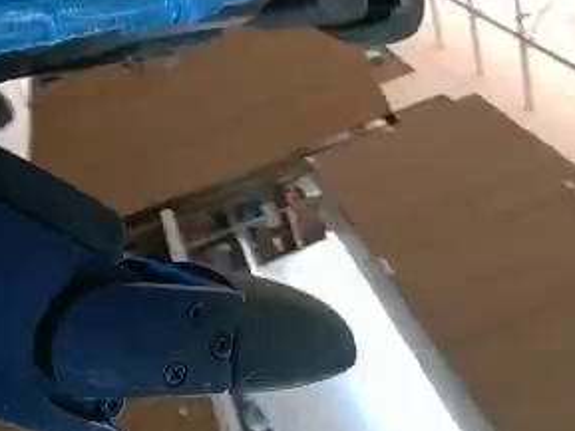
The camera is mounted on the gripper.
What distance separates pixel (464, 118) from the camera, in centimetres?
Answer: 318.1 centimetres
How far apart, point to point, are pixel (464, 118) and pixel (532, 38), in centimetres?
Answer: 79.3 centimetres
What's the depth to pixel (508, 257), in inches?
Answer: 98.1 inches
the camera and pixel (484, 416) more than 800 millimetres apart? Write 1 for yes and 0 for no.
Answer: 1
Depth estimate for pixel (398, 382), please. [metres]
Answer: 2.500 metres
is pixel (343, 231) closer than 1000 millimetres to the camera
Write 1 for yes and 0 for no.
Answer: 0
